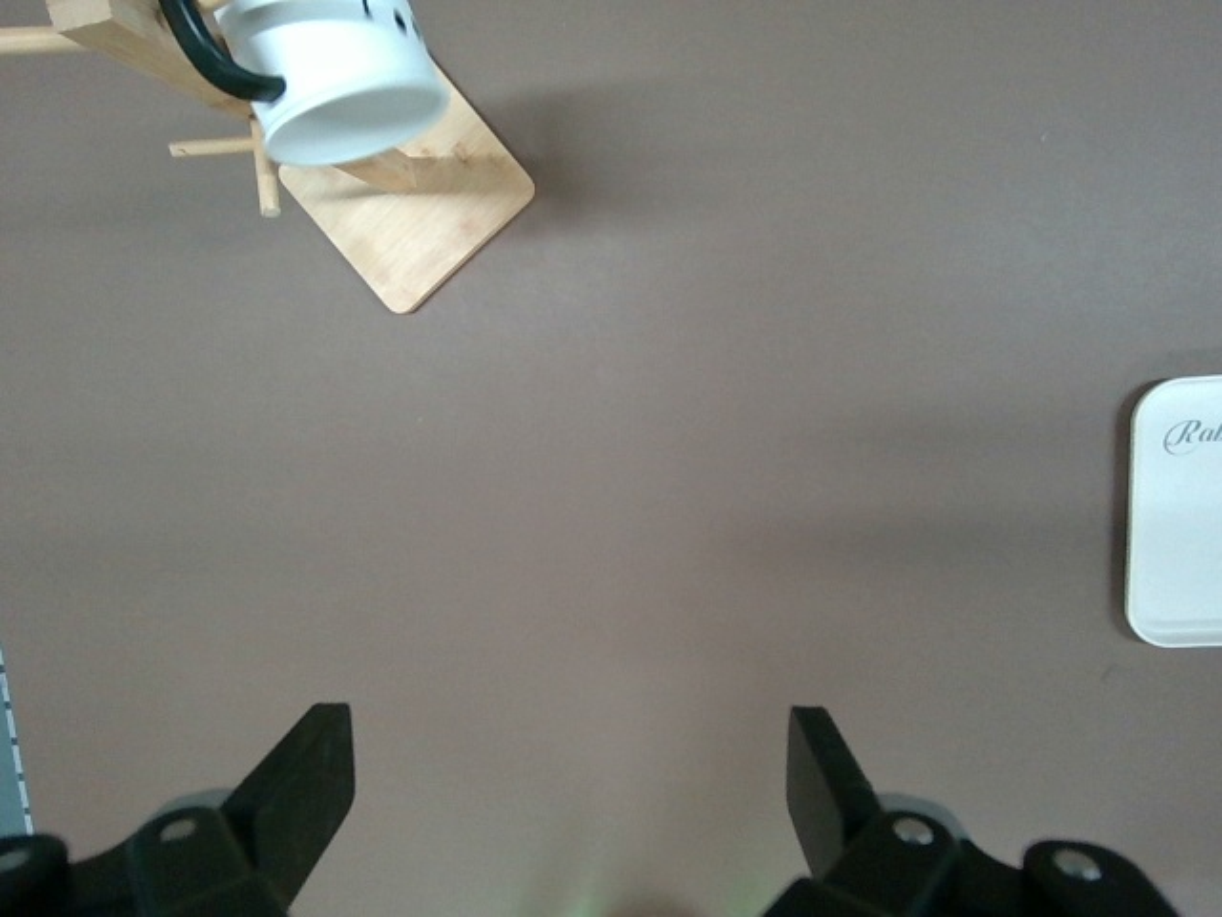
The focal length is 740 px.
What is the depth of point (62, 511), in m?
0.698
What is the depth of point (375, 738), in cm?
70.4
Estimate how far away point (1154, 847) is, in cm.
64.1
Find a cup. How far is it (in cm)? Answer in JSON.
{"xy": [337, 77], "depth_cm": 32.0}
